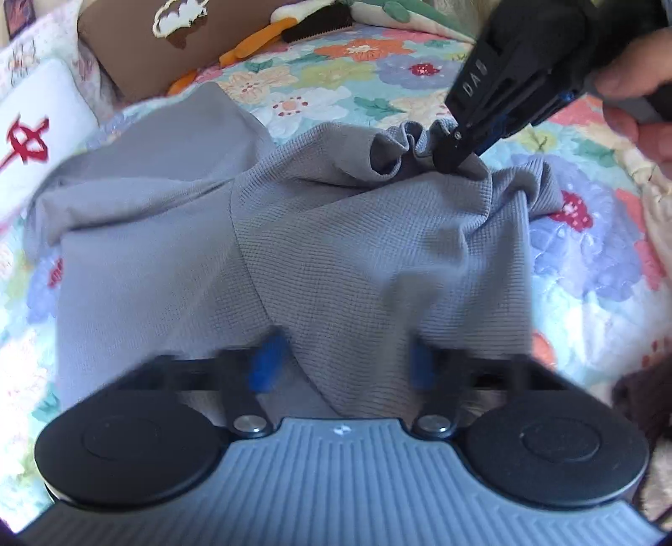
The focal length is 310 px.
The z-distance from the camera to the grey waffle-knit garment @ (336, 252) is 6.8 inches.
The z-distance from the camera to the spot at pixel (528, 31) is 2.8 inches.
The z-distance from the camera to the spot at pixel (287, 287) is 6.6 inches.
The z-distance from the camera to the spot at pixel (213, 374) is 3.1 inches.
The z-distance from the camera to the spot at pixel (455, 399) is 2.7 inches.
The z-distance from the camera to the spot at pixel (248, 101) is 16.6 inches.
